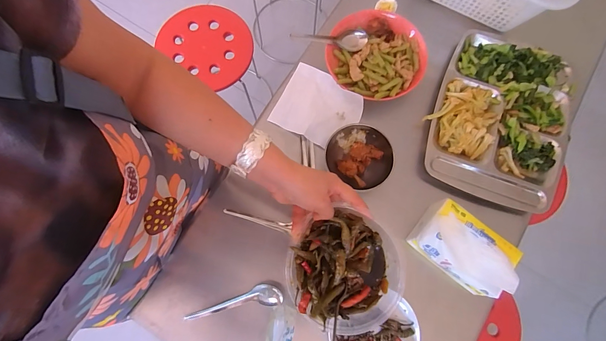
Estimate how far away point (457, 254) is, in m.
0.471
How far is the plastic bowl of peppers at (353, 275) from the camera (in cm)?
42.4
